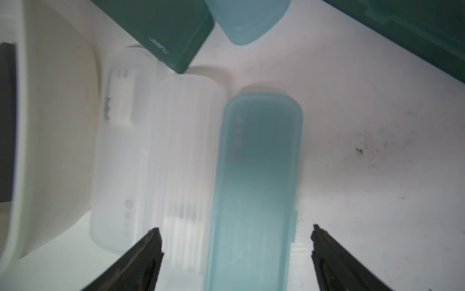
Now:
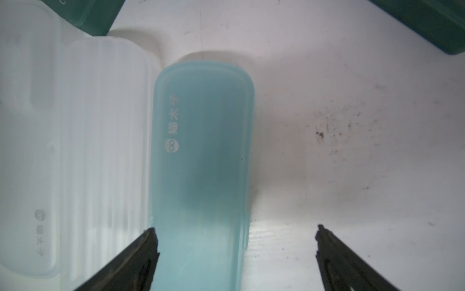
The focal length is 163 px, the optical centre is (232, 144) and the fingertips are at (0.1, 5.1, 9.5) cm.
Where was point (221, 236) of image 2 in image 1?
[272, 231]
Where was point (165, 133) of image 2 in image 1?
[230, 146]
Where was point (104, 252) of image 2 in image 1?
[175, 238]
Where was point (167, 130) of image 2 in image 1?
[232, 144]
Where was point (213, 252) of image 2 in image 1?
[266, 243]
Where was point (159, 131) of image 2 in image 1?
[225, 144]
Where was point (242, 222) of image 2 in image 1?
[291, 220]
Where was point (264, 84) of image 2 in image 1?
[311, 109]
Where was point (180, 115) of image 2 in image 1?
[243, 132]
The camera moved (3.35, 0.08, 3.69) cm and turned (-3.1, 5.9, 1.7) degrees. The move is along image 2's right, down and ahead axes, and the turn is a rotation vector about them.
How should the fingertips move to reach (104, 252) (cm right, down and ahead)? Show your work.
Match in image 1: (175, 238)
Lens distortion: small
Corrected for the turn = (175, 238) rotated by (3.1, -5.9, -1.7) degrees = (160, 232)
Disparity in x = 160 - 104 = 56 px
Pixels from centre = 160 - 232 = -72 px
Depth = (focal length * move right - pixels from centre * move ahead) / disparity = (163 * 3.35 - (-72) * 3.69) / 56 = (546.05 - (-265.68)) / 56 = 811.73 / 56 = 14.5 cm
Right of the camera ≈ -11.4 cm
Down from the camera ≈ 8.9 cm
Offset = (right, down, depth) - fingertips = (-11.4, 8.9, 14.5) - (0.1, 5.1, 9.5) = (-11.5, 3.8, 5.0) cm
Between the fingers? no
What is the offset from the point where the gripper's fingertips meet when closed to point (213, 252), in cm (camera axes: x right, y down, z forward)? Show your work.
Match in image 1: (266, 243)
Lens distortion: small
Corrected for the turn = (266, 243) rotated by (3.1, -5.9, -1.7) degrees = (251, 229)
Disparity in x = 251 - 213 = 38 px
Pixels from centre = 251 - 232 = 19 px
Depth = (focal length * move right - pixels from centre * move ahead) / disparity = (163 * 3.35 - 19 * 3.69) / 38 = (546.05 - 70.11) / 38 = 475.94 / 38 = 12.5 cm
Right of the camera ≈ -1.4 cm
Down from the camera ≈ 7.7 cm
Offset = (right, down, depth) - fingertips = (-1.4, 7.7, 12.5) - (0.1, 5.1, 9.5) = (-1.5, 2.6, 3.0) cm
Between the fingers? no
